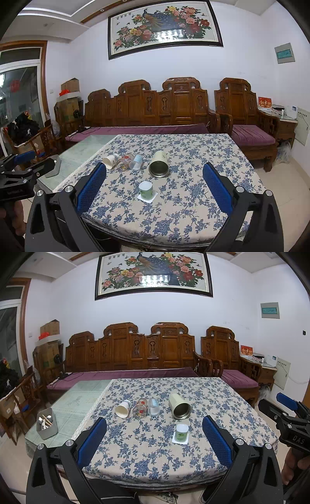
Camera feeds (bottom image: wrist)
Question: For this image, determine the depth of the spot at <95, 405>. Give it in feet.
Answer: 2.2 ft

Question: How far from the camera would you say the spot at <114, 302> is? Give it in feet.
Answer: 4.6 ft

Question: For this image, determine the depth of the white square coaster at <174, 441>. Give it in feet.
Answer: 1.4 ft

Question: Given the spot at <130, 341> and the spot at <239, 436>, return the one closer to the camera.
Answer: the spot at <239, 436>

